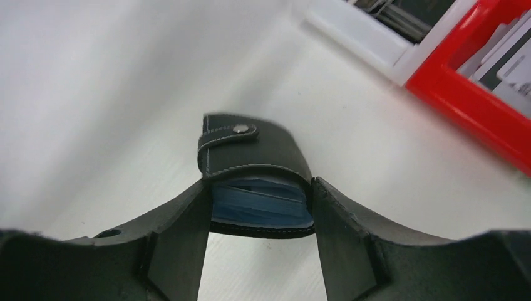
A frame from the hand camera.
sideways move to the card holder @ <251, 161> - left by 0.5 cm
